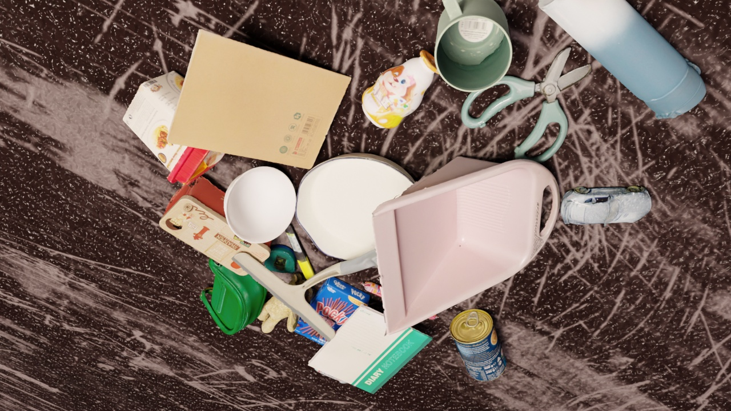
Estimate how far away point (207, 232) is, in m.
0.819
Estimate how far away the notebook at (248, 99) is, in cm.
67.5
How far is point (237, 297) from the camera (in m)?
0.905
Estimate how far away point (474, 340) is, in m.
0.891
